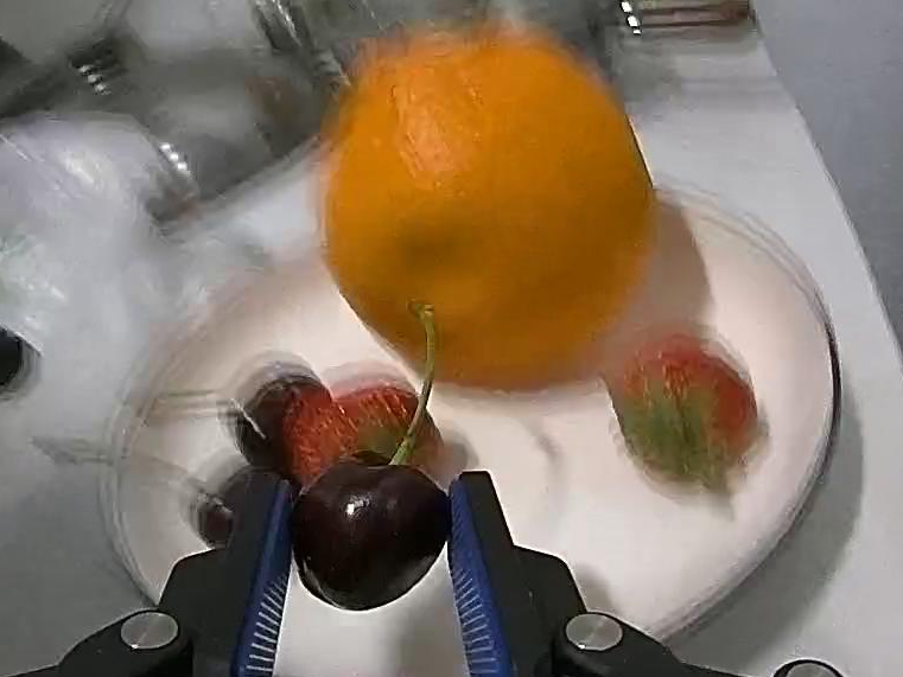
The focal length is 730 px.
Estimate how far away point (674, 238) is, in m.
0.21
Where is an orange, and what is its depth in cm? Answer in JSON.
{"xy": [485, 176], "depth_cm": 16.1}
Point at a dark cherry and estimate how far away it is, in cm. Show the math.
Pixel: (367, 523)
Endpoints: (315, 479), (417, 580)
Size in the image = √((417 - 315)² + (580 - 479)²) = 144 px
Actual size ≈ 2.4 cm
Depth = focal length · actual size / size in the image = 730 · 2.4 / 144 = 12.2 cm
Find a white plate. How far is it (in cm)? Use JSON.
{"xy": [650, 555], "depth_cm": 14.3}
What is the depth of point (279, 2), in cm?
55.9
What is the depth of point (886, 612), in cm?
11.8
